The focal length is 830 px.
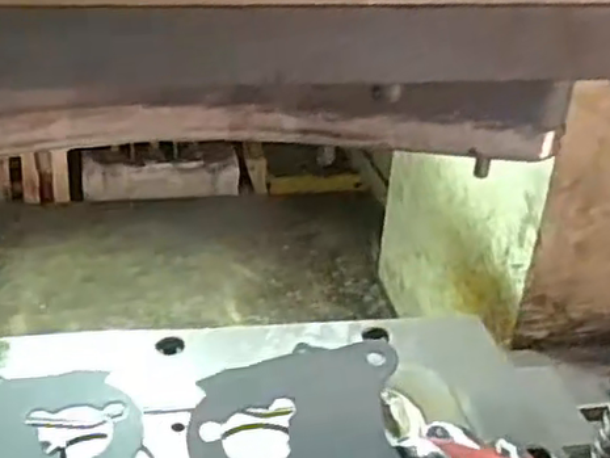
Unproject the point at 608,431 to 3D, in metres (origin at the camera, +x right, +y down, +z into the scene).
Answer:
(0.183, 0.123, 0.519)

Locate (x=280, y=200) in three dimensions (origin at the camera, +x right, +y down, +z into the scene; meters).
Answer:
(-0.064, -0.073, 2.115)

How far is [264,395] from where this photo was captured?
1.605ft

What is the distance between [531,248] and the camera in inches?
40.76

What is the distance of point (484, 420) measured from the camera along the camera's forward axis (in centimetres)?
54.4

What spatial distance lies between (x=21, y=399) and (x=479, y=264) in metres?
0.793

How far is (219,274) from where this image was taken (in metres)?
1.709

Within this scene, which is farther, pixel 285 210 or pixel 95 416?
pixel 285 210

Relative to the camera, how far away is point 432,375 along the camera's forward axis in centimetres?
57.8

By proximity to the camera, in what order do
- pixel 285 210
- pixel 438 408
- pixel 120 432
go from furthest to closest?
pixel 285 210
pixel 438 408
pixel 120 432

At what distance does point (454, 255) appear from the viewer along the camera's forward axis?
1250 millimetres

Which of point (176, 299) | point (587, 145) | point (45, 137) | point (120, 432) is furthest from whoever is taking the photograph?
point (176, 299)

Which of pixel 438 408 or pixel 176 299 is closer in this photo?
pixel 438 408

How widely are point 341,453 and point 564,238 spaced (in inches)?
25.29

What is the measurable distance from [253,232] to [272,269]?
0.857 feet

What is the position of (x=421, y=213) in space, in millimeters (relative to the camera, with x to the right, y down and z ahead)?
(191, -25, 1397)

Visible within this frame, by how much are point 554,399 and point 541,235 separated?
32.2cm

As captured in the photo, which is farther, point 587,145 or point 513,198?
point 513,198

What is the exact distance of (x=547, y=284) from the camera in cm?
105.5

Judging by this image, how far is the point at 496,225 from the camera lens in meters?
1.113

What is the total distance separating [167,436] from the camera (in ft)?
1.643

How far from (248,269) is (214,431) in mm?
1270

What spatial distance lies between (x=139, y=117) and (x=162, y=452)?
24.5cm
